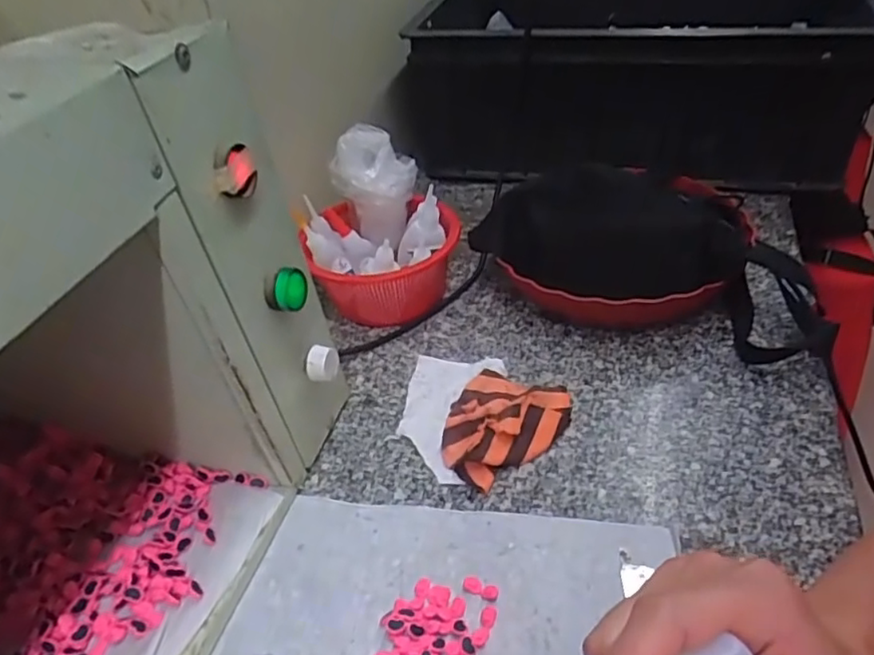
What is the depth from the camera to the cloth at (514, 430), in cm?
49.2
